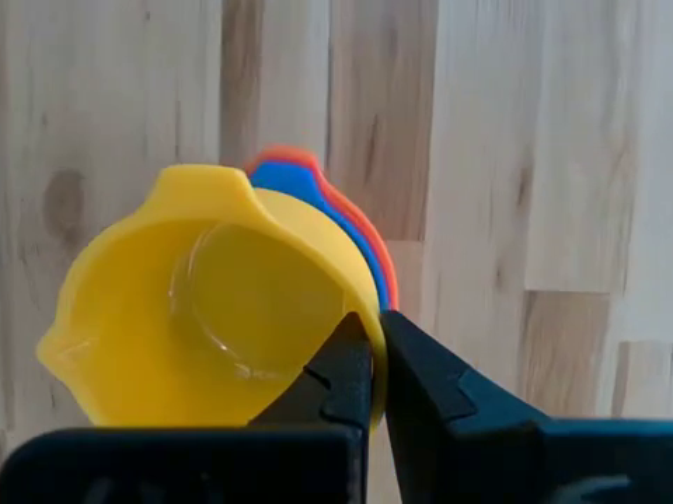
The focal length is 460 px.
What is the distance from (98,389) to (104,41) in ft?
0.488

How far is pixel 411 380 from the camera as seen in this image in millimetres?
73

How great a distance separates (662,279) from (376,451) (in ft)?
0.479

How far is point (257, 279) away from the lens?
12.7 cm

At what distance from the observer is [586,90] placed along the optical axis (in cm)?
18.8

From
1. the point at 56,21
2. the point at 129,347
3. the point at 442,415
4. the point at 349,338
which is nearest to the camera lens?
the point at 442,415

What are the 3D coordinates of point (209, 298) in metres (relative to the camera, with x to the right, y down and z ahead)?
(-0.036, 0.013, 0.129)

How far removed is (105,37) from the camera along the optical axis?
0.185 metres

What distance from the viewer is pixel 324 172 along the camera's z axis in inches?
7.51

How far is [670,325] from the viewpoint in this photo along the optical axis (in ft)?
0.649

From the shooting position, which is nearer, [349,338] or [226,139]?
[349,338]

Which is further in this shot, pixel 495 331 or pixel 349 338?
pixel 495 331

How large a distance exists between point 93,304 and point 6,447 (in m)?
0.151

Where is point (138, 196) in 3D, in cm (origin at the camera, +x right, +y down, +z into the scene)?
(-8.4, -2.3, 19.1)

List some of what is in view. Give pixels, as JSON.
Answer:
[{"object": "blue cup", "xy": [296, 179]}]

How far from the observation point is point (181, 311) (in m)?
0.128

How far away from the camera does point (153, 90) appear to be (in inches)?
7.36

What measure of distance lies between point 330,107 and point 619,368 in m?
0.170
